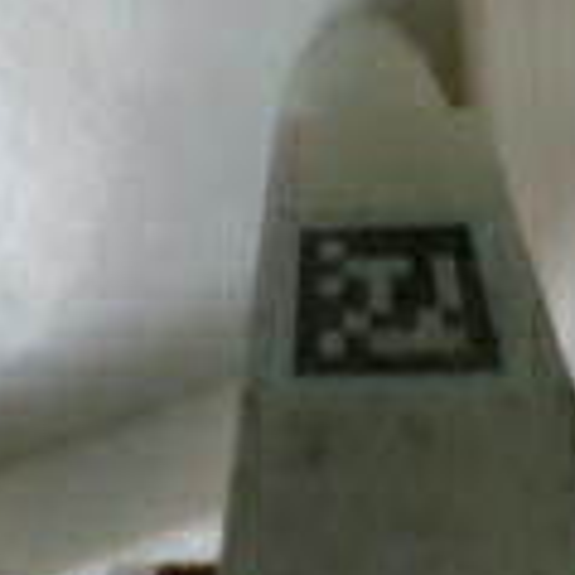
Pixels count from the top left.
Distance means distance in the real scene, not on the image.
(1) Estimate the distance that separates point [388, 65] and point [543, 471].
Solution: ~7.0 centimeters.
(2) the depth at point [321, 12]?
Solution: ~13.3 centimeters.
(3) Farther one, point [388, 65] or point [543, 471]?
Solution: Point [388, 65].
